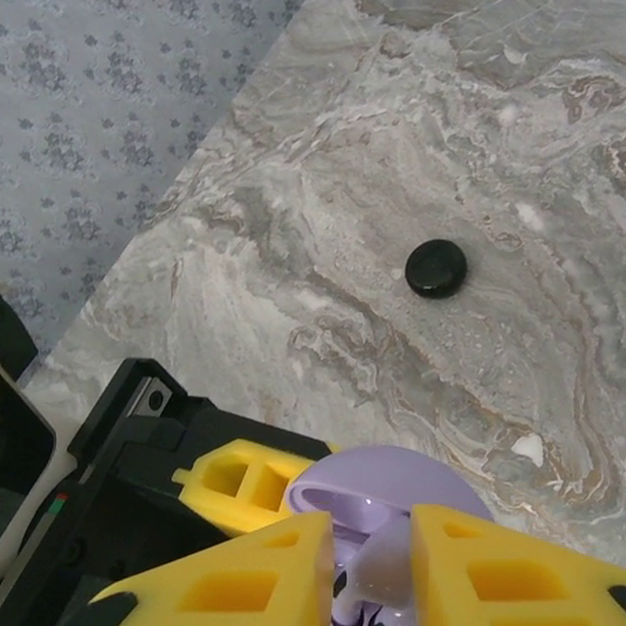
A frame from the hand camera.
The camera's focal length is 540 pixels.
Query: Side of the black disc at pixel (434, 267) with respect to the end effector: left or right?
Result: Right.
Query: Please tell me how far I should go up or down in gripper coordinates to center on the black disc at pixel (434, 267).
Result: 6.1 cm down.
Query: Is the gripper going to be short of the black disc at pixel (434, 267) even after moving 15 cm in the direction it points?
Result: Yes.
